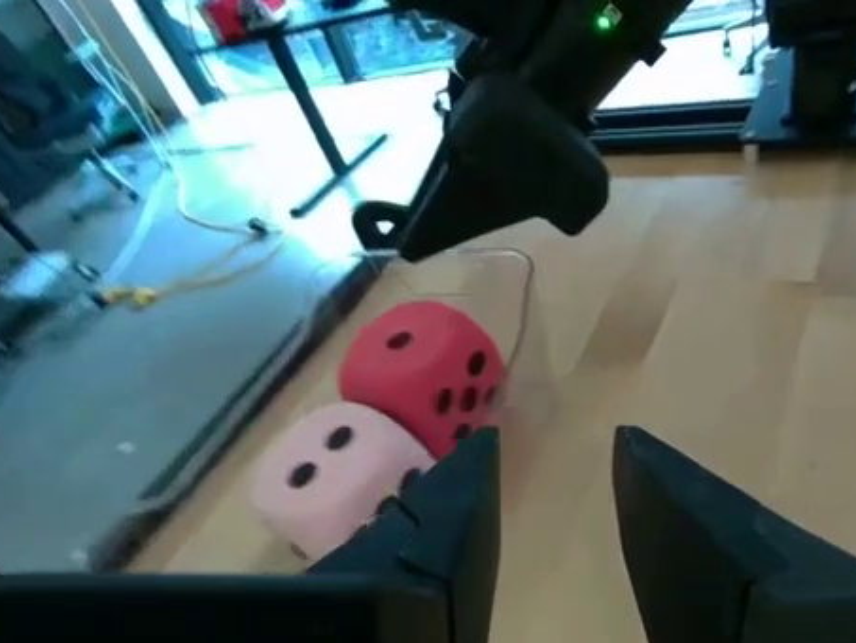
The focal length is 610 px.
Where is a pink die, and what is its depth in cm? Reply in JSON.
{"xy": [342, 462], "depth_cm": 32.9}
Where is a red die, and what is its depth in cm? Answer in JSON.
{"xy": [422, 369], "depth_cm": 36.5}
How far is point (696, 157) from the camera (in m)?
0.641
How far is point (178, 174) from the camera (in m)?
3.551
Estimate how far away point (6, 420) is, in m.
2.123
